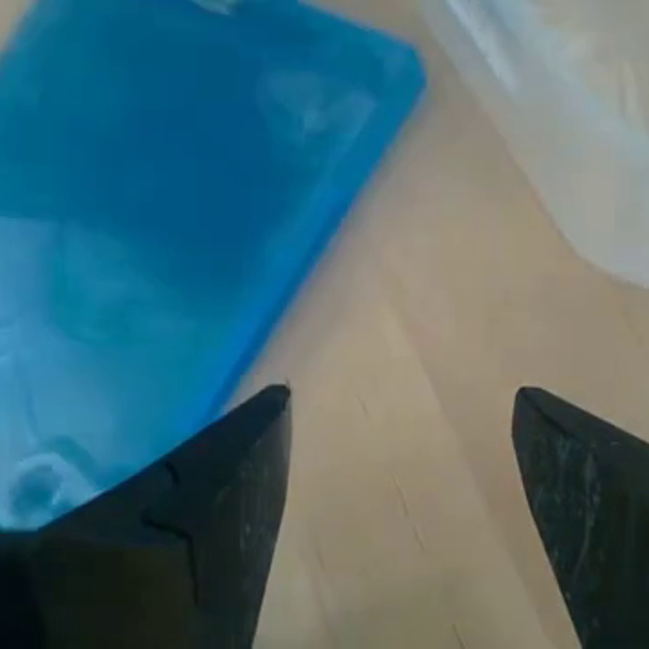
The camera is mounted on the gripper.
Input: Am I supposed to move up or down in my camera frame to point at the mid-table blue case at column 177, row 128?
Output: That's a move up.
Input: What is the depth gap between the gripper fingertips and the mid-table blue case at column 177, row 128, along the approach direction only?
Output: 0.086 meters more.
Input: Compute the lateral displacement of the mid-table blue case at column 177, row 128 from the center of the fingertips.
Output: 0.062 meters to the left, more or less.
